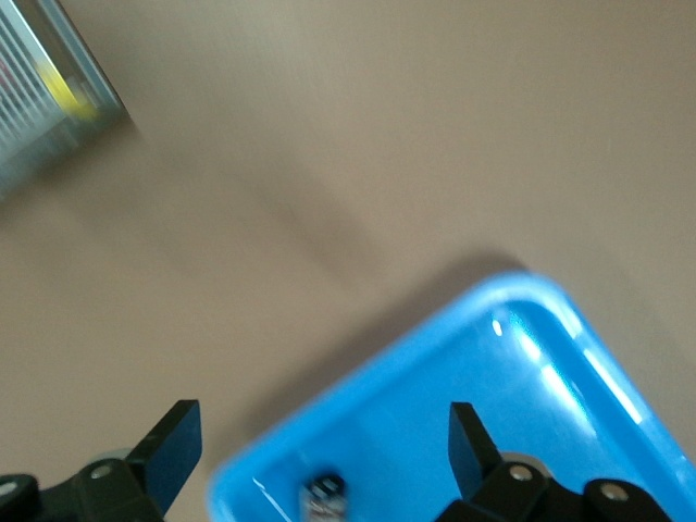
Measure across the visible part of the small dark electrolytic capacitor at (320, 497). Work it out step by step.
True span ≈ 2.9 cm
Endpoints: (300, 497), (345, 497)
Apparent span = 345 − 300 = 45 px
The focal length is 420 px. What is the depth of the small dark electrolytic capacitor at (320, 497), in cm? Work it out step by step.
Depth = focal length × true span / apparent span = 420 × 2.9 / 45 = 27.1 cm
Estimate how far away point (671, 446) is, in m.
0.234
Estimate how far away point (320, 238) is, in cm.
26.9
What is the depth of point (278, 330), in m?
0.280
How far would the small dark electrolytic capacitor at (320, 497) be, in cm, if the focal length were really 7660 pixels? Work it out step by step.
Depth = focal length × true span / apparent span = 7660 × 2.9 / 45 = 493.6 cm
